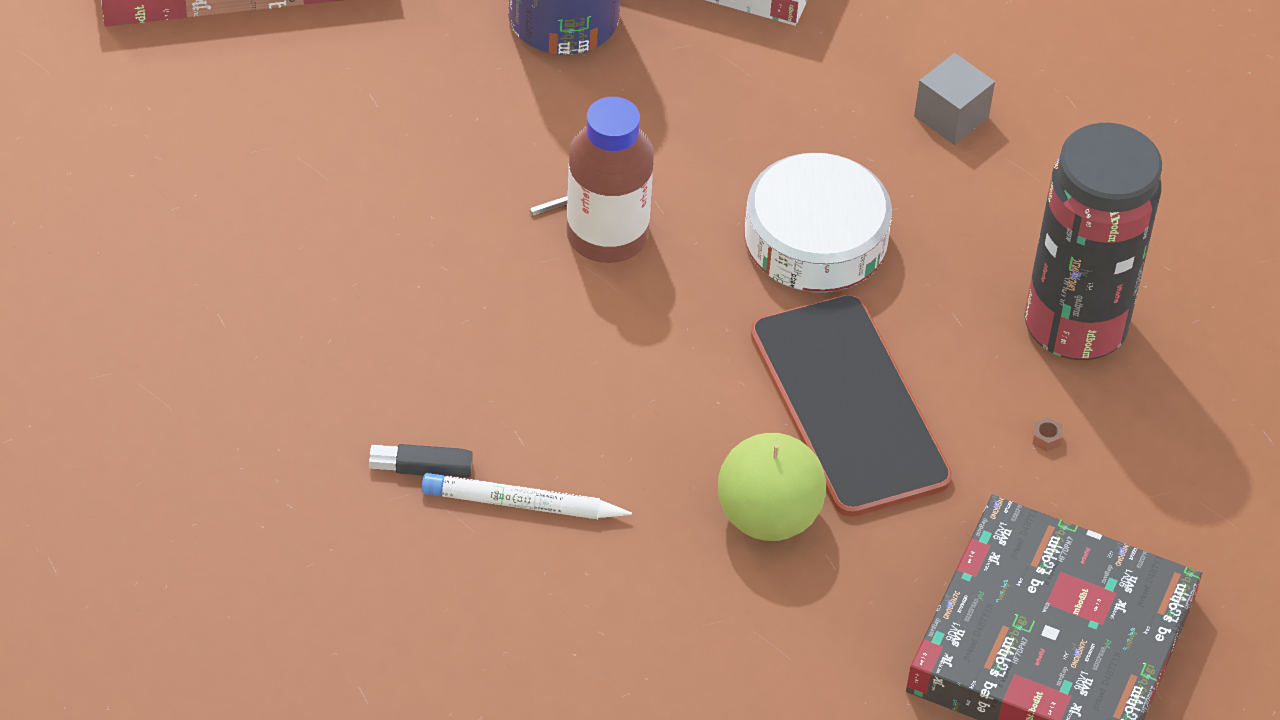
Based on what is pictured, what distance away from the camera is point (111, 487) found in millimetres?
2001

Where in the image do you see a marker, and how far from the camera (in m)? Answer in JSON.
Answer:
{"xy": [519, 497], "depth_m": 1.995}

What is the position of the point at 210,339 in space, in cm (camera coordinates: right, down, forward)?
(-24.7, -1.2, 206.8)

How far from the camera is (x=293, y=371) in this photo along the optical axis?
2056 millimetres

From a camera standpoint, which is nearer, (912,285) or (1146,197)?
(1146,197)

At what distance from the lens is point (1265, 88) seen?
2.22m

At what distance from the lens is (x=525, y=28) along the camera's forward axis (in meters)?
2.20

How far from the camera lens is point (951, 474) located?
202.1 cm

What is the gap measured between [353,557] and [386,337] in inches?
6.11

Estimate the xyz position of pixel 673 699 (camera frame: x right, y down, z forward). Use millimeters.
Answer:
(18, 182, 1930)

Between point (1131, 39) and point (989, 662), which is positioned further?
point (1131, 39)

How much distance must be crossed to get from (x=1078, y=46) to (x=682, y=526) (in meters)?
0.45

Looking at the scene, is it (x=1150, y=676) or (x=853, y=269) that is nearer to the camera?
(x=1150, y=676)

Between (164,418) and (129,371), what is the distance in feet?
0.13

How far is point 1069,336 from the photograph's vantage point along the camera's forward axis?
2.06 m

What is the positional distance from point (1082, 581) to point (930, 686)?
0.11 m

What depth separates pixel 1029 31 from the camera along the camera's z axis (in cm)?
224.4

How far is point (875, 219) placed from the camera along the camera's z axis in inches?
82.59

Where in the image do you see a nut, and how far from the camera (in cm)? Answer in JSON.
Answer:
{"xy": [1048, 427], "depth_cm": 204.8}
